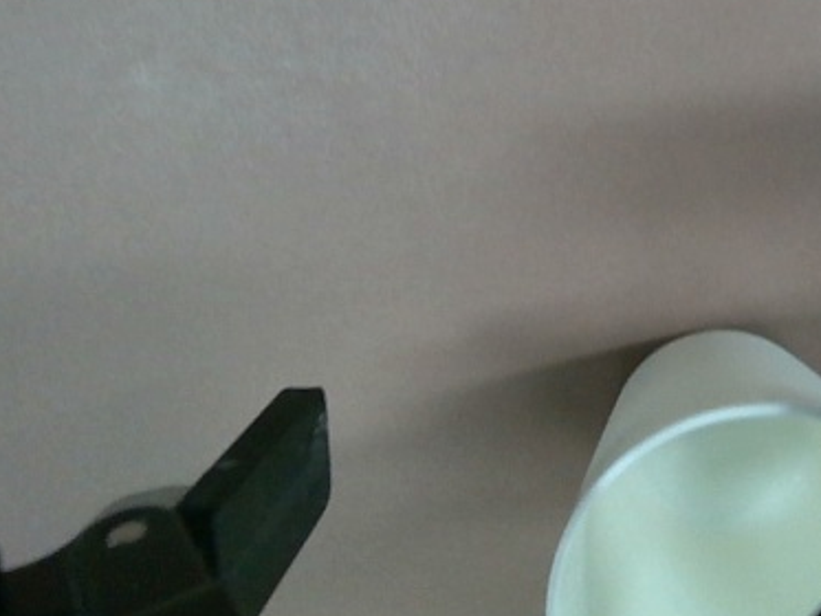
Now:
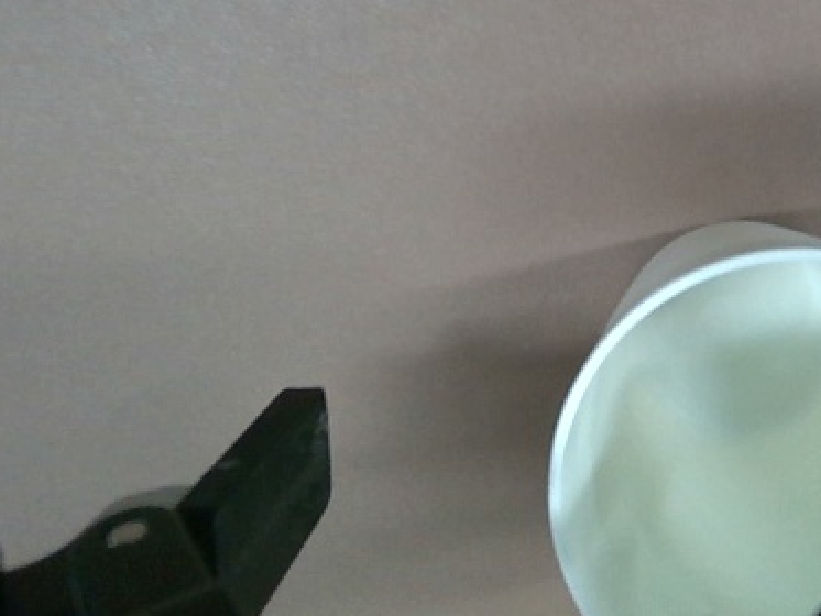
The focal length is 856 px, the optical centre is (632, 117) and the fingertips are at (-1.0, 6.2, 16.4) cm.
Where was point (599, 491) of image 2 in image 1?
[594, 605]
